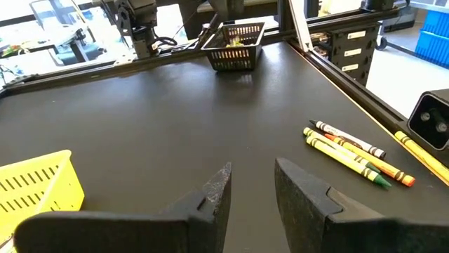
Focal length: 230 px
### What do the fingertips have to move, sideways, up/down and forward/back, to reach the yellow basket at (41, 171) in inches?
Left: 8 inches; down: 3 inches; forward: 4 inches.

### What 3D move, in the hand's own frame, puts the fingertips on the yellow crayon at (389, 169) in inches?
Right: 5 inches; down: 2 inches; forward: 3 inches.

### The yellow-green crayon at (316, 143) within 3 inches of the fingers' ends?
No.

